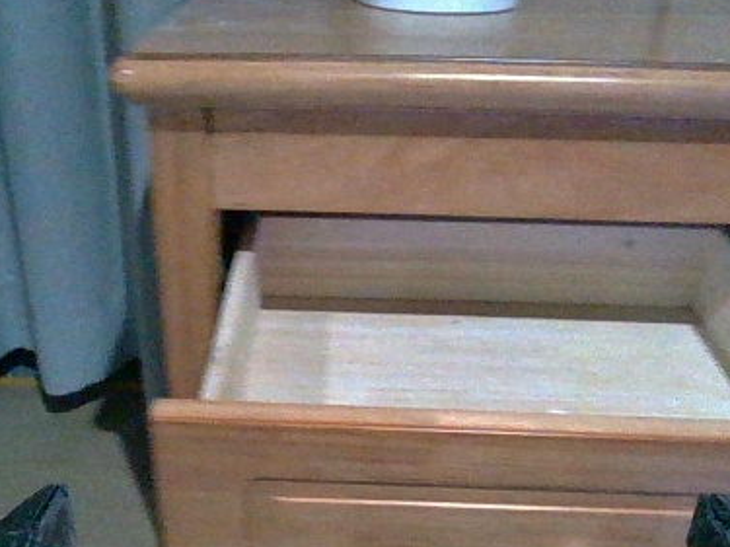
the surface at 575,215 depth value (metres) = 0.483
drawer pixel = 542,520
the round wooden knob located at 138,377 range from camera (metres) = not in frame
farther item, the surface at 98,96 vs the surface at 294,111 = surface at 98,96
